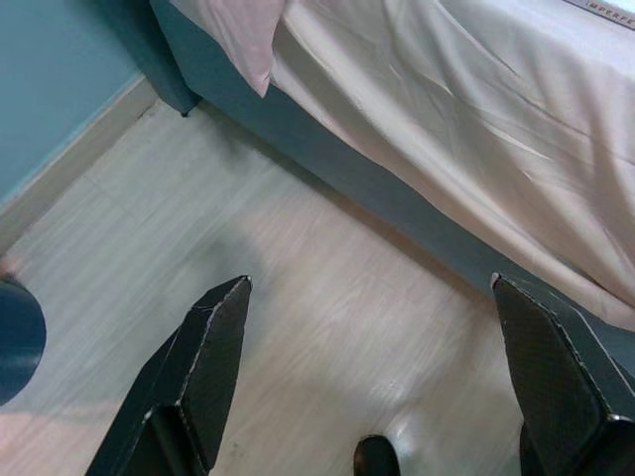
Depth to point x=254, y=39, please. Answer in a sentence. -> Measured from the camera, point x=254, y=39 is 10.9 inches away.
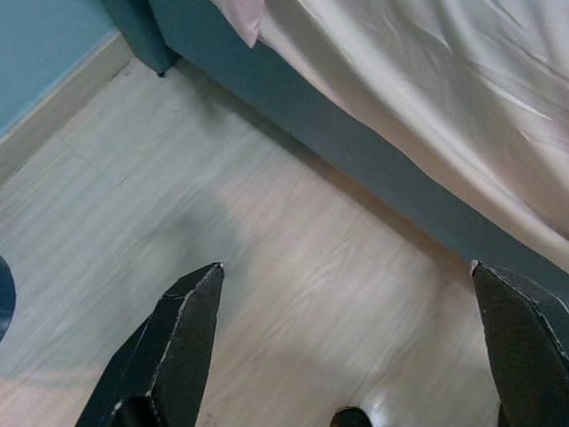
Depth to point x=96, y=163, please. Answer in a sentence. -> Measured from the camera, point x=96, y=163 is 29.1 inches away.
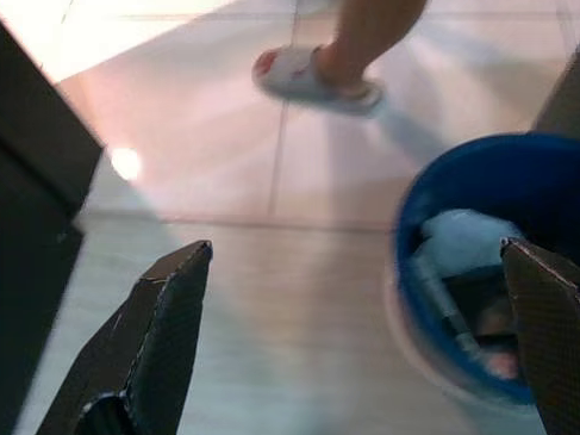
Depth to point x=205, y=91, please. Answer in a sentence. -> Measured from the camera, point x=205, y=91 is 36.6 inches away.
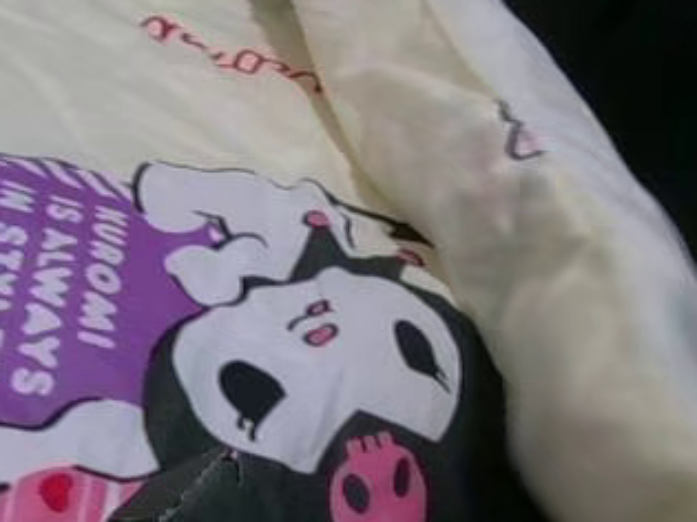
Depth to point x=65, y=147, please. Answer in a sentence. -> Measured from the camera, point x=65, y=147 is 11.9 inches away.
